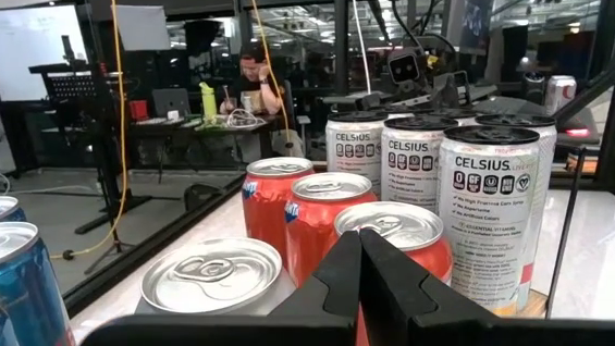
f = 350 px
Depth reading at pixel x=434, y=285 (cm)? Approximately 7 centimeters
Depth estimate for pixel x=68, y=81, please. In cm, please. Approximately 220 centimeters
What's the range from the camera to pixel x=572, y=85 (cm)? Approximately 94 centimeters
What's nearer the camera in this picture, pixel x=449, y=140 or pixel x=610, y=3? Pixel x=449, y=140
